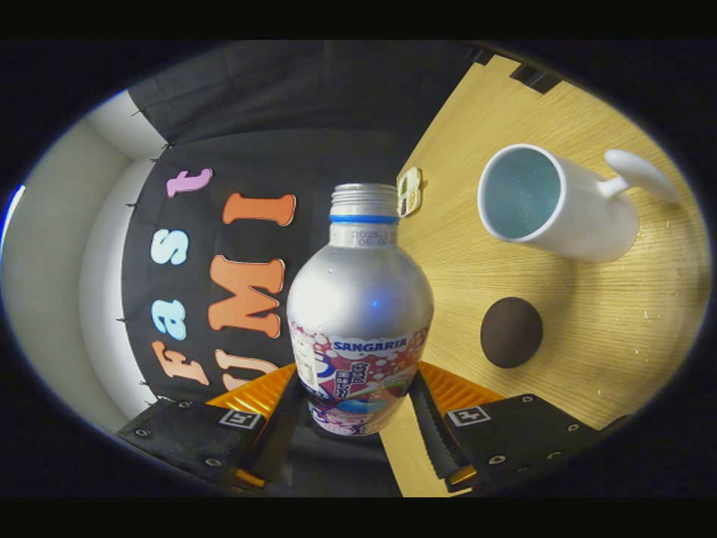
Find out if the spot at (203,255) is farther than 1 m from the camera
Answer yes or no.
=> no
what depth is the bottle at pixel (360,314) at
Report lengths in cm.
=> Depth: 8.0 cm.
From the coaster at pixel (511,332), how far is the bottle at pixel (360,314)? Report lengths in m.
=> Roughly 0.148 m.
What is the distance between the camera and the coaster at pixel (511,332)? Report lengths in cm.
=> 15.8 cm or so.
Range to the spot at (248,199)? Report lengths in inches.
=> It's 27.6 in away.
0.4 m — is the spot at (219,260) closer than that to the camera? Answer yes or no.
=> no
